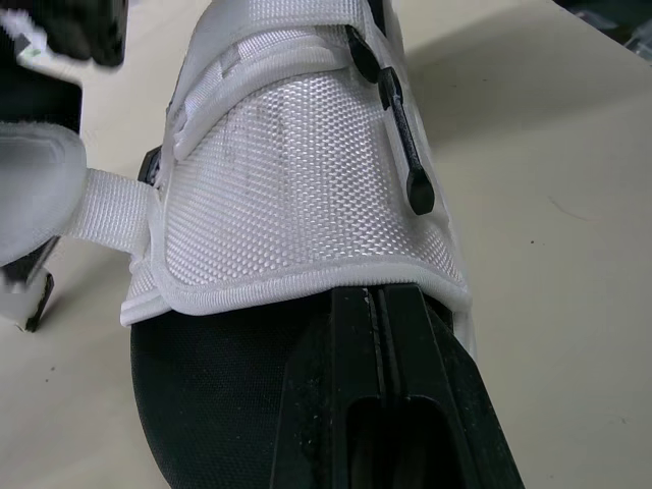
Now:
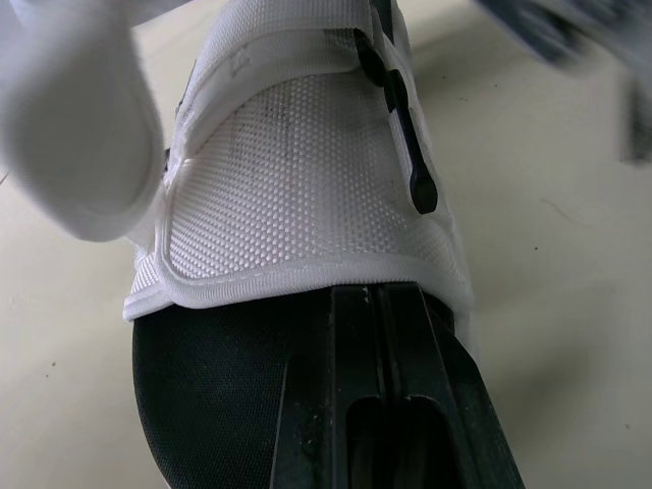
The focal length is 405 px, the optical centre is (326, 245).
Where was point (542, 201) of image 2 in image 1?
[539, 196]
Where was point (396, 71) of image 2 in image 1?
[391, 69]
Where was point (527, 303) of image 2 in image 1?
[525, 302]
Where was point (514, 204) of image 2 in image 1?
[511, 199]
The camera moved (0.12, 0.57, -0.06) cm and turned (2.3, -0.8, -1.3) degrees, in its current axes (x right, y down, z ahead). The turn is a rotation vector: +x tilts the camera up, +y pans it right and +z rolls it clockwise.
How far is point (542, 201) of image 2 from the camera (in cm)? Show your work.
Same point in image 1: (539, 196)
Lens distortion: small
With the camera's turn undone = (539, 196) rotated by (-2.3, 0.8, 1.3) degrees = (546, 217)
Parallax in y = 217 - 201 = 16 px
Pixels from centre = 217 - 245 = -28 px
Depth = (focal length * move down - pixels from centre * move ahead) / parallax = (405 * 0.57 - (-28) * (-0.06)) / 16 = (230.85 - 1.68) / 16 = 229.17 / 16 = 14.3 cm
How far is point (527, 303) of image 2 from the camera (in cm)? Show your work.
Same point in image 1: (525, 302)
Lens distortion: small
With the camera's turn undone = (525, 302) rotated by (-2.3, 0.8, 1.3) degrees = (532, 324)
Parallax in y = 324 - 303 = 21 px
Pixels from centre = 324 - 245 = 79 px
Depth = (focal length * move down - pixels from centre * move ahead) / parallax = (405 * 0.57 - 79 * (-0.06)) / 21 = (230.85 - (-4.74)) / 21 = 235.59 / 21 = 11.2 cm
